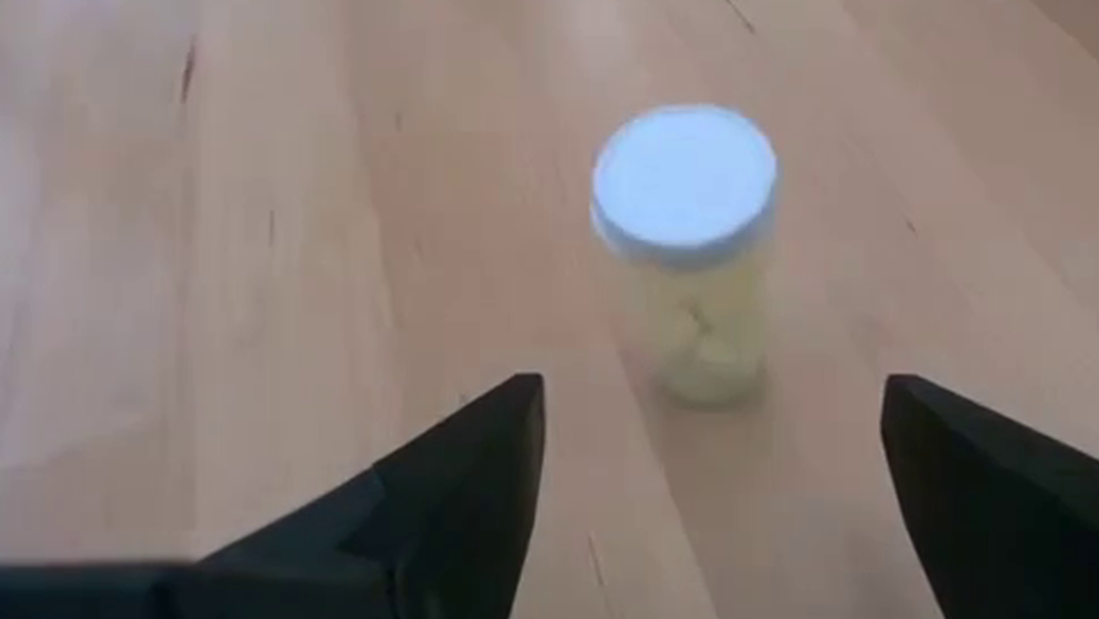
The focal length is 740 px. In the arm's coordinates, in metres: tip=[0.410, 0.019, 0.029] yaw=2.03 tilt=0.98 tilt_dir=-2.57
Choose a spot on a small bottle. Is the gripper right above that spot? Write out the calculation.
Small bottle: pixel (685, 250)
Spot straight below the gripper: (746, 482)
Error right in the picture ≈ -0.004 m
Error up in the picture ≈ 0.015 m
Picture right, in the arm's axes = (cos(yaw), sin(yaw)) = (cos(2.03), sin(2.03)) = (-0.443, 0.896)
Picture up, in the arm's axes = (-sin(yaw), cos(yaw)) = (-0.896, -0.443)
Move = error right × picture right + error up × picture up = -0.004 × (-0.443, 0.896) + 0.015 × (-0.896, -0.443) = (-0.012, -0.010) m
Goal = tip + move = (0.410, 0.019) + (-0.012, -0.010) = (0.398, 0.009) m
Length of the move = √((-0.012)² + (-0.010)²) = 0.016 m
Lined up (within 0.02 m)? 0.016 < 0.02, so yes
